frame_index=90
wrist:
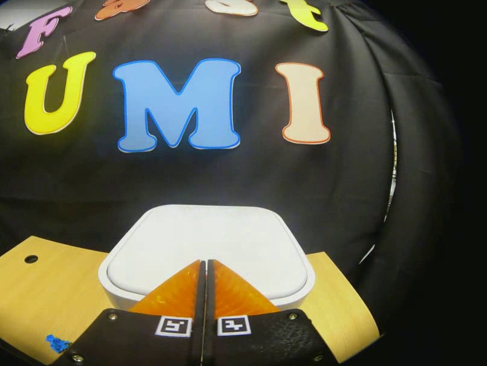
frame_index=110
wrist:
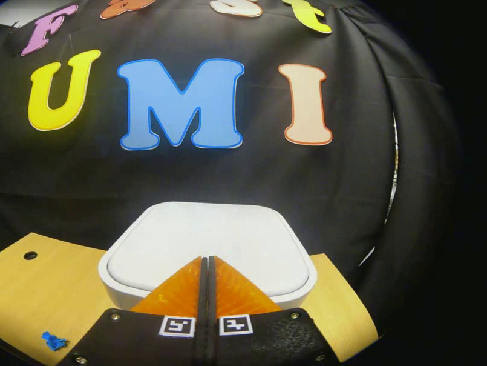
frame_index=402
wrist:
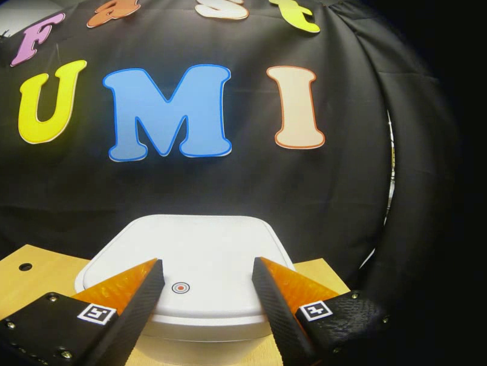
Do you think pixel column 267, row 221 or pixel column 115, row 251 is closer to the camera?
pixel column 115, row 251
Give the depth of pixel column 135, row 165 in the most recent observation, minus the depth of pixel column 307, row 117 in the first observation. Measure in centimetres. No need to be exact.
-8
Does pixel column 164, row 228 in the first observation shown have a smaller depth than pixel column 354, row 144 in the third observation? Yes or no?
Yes.
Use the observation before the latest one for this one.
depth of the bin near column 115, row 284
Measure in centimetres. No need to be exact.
11
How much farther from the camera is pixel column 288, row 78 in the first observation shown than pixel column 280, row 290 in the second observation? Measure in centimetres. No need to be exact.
35
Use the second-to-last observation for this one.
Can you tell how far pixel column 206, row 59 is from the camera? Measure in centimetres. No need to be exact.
42
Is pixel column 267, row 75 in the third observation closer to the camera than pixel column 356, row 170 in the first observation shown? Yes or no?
Yes.
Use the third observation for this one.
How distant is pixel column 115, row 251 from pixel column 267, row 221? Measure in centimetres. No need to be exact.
46
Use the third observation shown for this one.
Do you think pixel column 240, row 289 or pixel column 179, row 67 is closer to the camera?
pixel column 240, row 289
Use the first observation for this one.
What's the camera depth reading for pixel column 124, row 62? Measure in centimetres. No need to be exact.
36
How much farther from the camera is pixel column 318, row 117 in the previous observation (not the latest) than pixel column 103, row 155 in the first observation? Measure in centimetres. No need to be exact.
11
